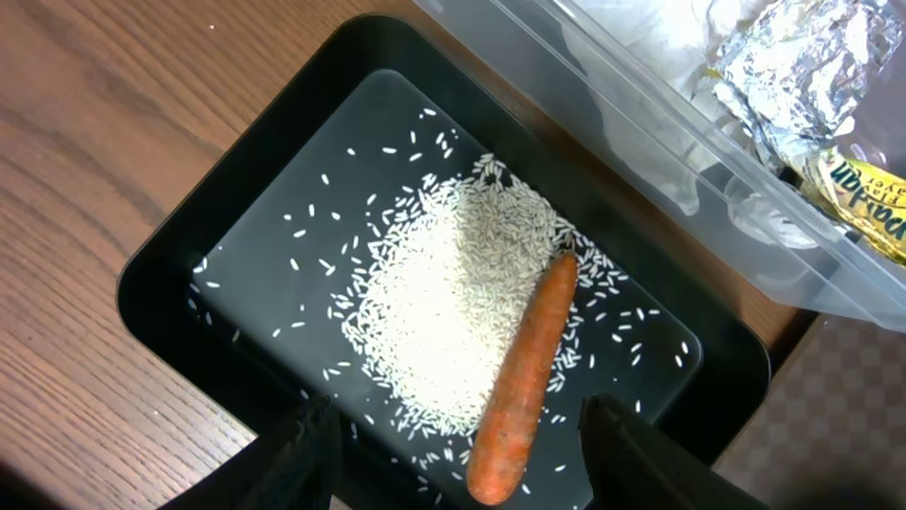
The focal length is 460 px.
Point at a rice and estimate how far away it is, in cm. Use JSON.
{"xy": [440, 326], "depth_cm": 24.8}
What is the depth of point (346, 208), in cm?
24.5
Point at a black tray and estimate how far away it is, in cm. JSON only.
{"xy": [186, 269], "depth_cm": 23.5}
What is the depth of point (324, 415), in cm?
8.7
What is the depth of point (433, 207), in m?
0.249
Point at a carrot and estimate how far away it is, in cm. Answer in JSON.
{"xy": [523, 374], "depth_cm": 22.9}
